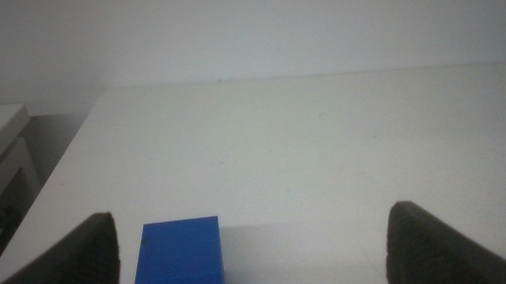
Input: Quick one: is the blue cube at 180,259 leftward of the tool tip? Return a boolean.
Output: True
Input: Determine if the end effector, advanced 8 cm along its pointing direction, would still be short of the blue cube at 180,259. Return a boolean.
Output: True
